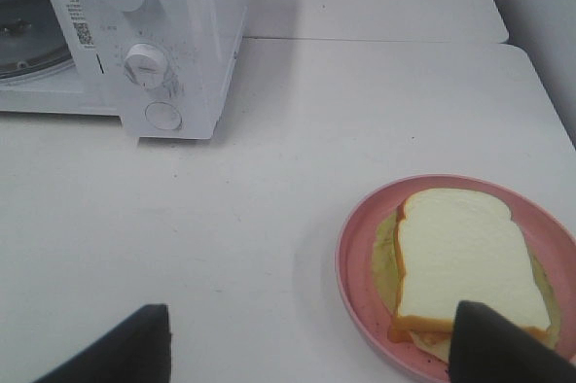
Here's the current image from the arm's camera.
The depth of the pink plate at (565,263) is sixteen inches.
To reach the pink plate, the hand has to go right.
